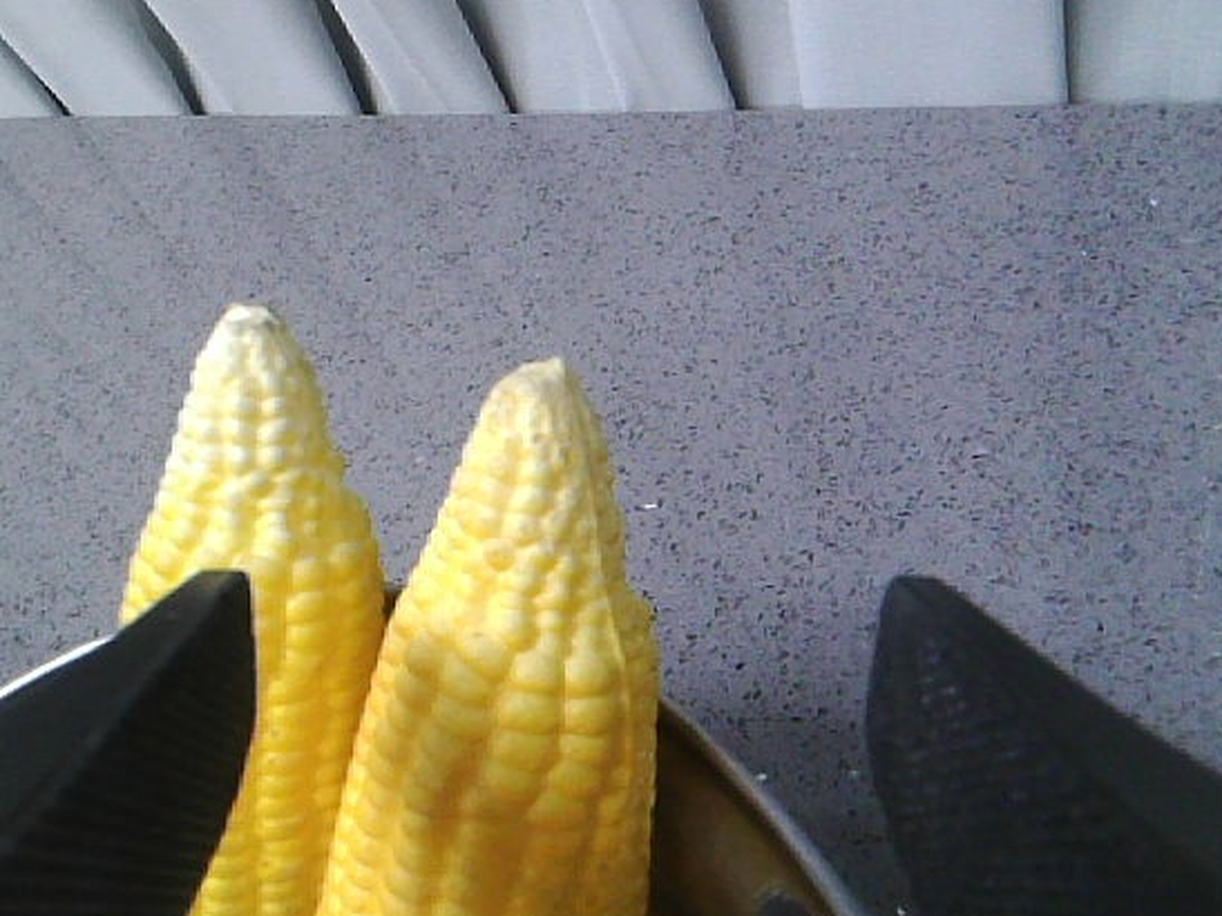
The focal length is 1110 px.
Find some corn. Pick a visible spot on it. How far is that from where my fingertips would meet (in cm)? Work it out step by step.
Where the fingertips would meet: at (570, 658), depth: about 12.0 cm
Corn: at (494, 816), depth: about 13.8 cm
Ahead = object depth - fingertip depth = 13.8 - 12.0 = 1.8 cm
Right of the fingertips: about -0.9 cm
Down from the fingertips: about 2.4 cm
Total distance = sqrt(ahead^2 + right^2 + down^2) = sqrt(1.8^2 + (-0.9)^2 + 2.4^2) = 3.1 cm
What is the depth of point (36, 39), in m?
0.641
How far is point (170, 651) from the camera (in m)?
0.095
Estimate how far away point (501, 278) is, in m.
0.461
